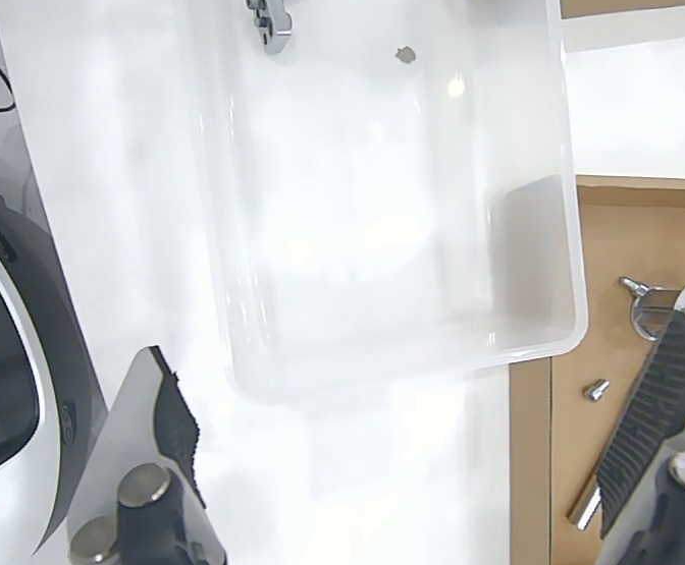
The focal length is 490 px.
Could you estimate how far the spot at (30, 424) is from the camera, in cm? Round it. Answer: 62 cm
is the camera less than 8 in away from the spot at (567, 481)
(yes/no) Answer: No
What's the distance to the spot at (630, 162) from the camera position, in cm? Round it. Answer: 37 cm
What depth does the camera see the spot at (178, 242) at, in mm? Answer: 332 mm
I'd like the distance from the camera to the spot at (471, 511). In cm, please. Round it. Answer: 37 cm
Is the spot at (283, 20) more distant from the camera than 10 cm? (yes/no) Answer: Yes
